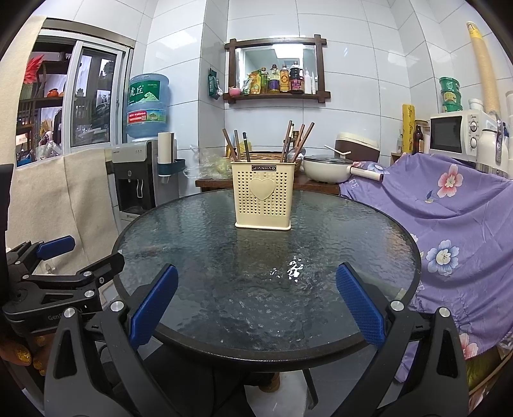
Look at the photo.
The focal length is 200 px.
Operator: Can you tell me if the white pan at (323, 168) is right or left of the purple floral cloth at (410, 193) in this shot?
Robot: left
Operator: Is the beige perforated utensil holder at (262, 184) under 200 mm across? Return a boolean.
Robot: true
Operator: The white pan at (323, 168) is the target. Does the beige perforated utensil holder at (262, 184) need to go farther from the camera or closer to it to reach it? Answer with one word.
Robot: farther
Operator: The beige perforated utensil holder at (262, 184) is staying where it is; to get the purple floral cloth at (410, 193) there, must it go farther from the camera or closer to it?
Robot: closer
Operator: Which way along the image's horizontal axis does the beige perforated utensil holder at (262, 184) need to go to meet the purple floral cloth at (410, 193)? Reply with left or right.
Robot: right
